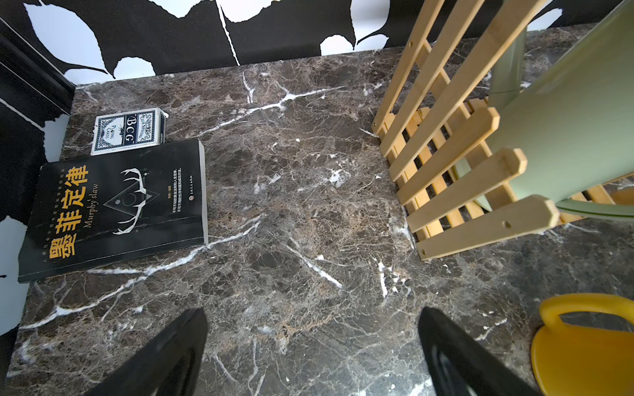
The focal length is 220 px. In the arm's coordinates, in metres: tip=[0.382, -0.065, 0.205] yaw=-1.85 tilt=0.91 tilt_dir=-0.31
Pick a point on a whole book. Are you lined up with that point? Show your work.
Whole book: at (116, 209)
Where the gripper would land if lowered vertically: (306, 309)
Offset right in the image ≈ -0.247 m
Offset up in the image ≈ 0.109 m
Image right, in the arm's axes = (cos(yaw), sin(yaw)) = (cos(-1.85), sin(-1.85)) = (-0.276, -0.961)
Image up, in the arm's axes = (-sin(yaw), cos(yaw)) = (0.961, -0.276)
Move = offset right * image right + offset up * image up = -0.247 * (-0.276, -0.961) + 0.109 * (0.961, -0.276) = (0.173, 0.207) m
Target = tip + move = (0.382, -0.065) + (0.173, 0.207) = (0.555, 0.142) m
Distance to move = sqrt(0.173^2 + 0.207^2) = 0.270 m
Lined up (within 0.02 m)? 0.270 >= 0.02, so no
